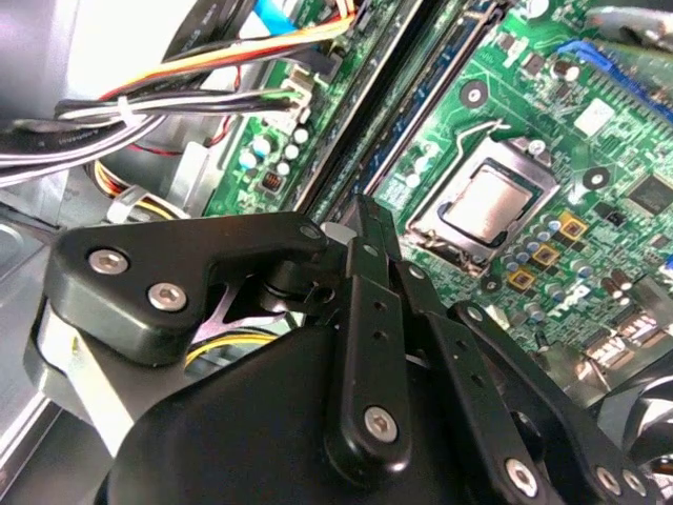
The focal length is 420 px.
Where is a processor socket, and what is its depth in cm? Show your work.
Location: (485, 200)
Endpoints: (436, 253), (527, 153)
Apparent size = sqrt((527 - 436)**2 + (253 - 153)**2) = 135 px
Real size ~ 6.5 cm
Depth = focal length * real size / apparent size = 420 * 6.5 / 135 = 20.2 cm
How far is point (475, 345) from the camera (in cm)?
9.8
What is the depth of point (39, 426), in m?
0.172
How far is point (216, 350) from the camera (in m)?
0.282
